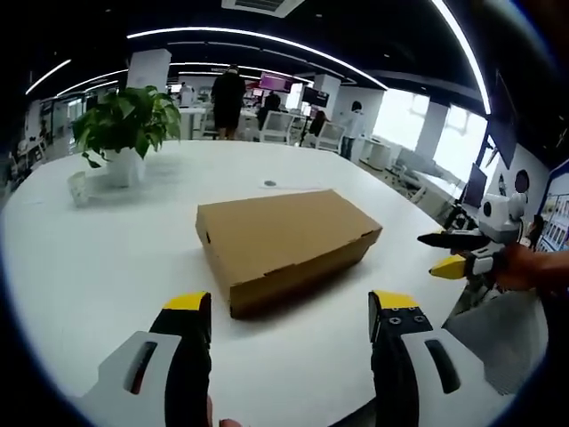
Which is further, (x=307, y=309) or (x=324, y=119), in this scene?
(x=324, y=119)

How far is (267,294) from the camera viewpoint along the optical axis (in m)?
0.22

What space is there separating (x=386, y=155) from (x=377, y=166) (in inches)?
16.42

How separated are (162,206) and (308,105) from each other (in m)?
4.23

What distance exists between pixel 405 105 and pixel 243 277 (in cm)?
609.7

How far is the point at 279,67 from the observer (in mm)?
5176

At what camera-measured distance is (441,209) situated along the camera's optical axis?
222.9cm

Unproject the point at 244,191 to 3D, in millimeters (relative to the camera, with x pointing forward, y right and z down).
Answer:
(525, -132, -57)

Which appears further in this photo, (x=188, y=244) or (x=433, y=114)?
(x=433, y=114)

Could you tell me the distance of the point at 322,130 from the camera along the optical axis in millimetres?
3065

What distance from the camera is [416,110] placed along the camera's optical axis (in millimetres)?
3854

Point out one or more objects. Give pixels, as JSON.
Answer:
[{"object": "table", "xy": [98, 267]}]

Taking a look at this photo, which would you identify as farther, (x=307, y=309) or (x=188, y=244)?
(x=188, y=244)

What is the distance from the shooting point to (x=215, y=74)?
182.95 inches

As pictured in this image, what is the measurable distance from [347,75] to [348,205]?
6672 millimetres

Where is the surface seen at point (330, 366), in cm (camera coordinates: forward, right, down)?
(18.2, 5.1, 20.3)

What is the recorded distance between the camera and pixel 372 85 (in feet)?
15.90

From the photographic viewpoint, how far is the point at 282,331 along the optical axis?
220 millimetres
